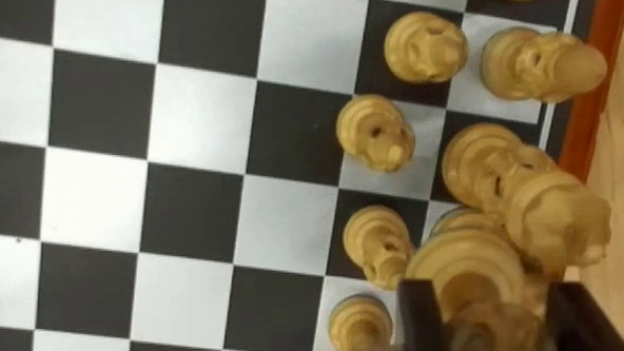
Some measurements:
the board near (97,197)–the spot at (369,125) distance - 12.1 cm.
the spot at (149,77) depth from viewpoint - 31.9 cm.
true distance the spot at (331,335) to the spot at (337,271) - 2.9 cm.
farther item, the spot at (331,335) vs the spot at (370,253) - The spot at (331,335).
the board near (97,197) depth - 32.8 cm.
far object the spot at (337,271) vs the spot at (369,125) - The spot at (337,271).
